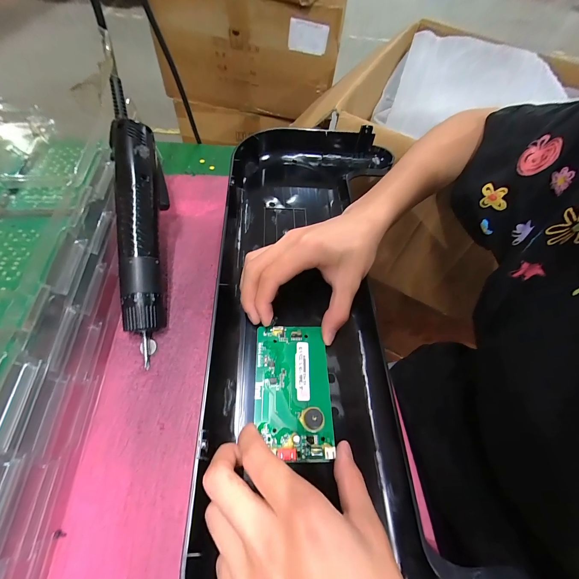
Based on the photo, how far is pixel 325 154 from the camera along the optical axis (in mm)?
406

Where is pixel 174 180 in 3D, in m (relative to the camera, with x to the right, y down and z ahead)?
(-0.147, -0.140, 0.378)

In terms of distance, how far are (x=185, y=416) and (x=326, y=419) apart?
11.1cm

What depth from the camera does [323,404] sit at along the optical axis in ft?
0.769

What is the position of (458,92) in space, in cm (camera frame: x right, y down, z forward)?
(25.1, -29.4, 44.0)

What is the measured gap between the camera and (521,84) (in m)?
0.440

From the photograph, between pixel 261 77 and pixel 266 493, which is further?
pixel 261 77

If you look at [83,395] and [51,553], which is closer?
[51,553]

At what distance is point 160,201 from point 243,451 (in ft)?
0.764

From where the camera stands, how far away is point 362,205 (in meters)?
0.294

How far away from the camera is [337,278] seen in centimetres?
25.9

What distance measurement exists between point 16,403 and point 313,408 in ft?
0.629

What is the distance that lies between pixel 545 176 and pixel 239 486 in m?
0.350

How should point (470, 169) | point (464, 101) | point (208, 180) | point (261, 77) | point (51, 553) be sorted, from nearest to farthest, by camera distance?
point (51, 553) < point (470, 169) < point (208, 180) < point (464, 101) < point (261, 77)

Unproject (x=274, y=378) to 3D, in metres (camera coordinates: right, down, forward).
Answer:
(-0.012, 0.073, 0.243)

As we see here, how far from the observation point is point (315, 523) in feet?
0.480

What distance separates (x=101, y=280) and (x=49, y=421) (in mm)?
120

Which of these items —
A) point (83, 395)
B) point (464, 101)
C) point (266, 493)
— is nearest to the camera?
point (266, 493)

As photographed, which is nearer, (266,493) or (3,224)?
(266,493)

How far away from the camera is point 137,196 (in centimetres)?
26.1

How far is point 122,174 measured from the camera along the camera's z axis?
0.867 ft

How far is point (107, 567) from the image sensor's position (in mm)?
182

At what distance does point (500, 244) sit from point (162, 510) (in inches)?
15.49
